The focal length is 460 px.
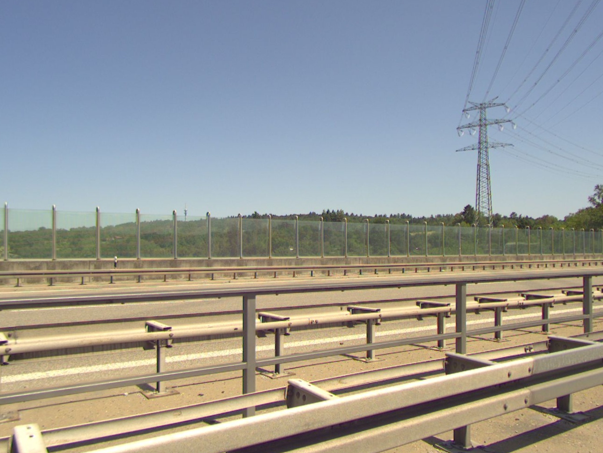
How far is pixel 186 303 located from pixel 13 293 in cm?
728

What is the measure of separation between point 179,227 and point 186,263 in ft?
6.25

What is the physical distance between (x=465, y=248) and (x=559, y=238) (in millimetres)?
14822

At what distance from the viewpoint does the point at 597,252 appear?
5232cm

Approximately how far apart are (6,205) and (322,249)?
59.5 ft

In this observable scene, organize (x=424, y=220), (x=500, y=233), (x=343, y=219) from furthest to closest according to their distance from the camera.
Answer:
(x=500, y=233), (x=424, y=220), (x=343, y=219)

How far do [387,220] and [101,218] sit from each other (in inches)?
782

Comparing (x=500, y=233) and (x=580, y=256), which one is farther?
(x=580, y=256)

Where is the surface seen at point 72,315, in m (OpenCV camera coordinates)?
(-5.12, 1.90, 9.82)

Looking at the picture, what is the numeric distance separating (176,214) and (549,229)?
124ft

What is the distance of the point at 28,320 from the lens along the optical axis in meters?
9.11

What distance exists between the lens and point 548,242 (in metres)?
46.8

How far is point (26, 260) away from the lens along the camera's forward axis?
19.8 meters

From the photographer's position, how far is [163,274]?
77.4ft

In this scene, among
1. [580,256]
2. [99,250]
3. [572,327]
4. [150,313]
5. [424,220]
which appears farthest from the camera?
[580,256]

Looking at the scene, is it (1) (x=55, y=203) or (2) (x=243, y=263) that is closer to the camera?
(1) (x=55, y=203)

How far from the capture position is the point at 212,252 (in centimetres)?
2529

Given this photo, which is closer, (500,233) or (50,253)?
(50,253)

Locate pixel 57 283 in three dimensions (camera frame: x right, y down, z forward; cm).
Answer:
(-1064, 236, 1910)

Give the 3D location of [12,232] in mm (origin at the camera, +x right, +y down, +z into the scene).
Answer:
(-13012, 253, 19619)

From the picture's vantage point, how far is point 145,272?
23.1 m

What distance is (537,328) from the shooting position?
815 cm

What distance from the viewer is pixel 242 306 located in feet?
39.4
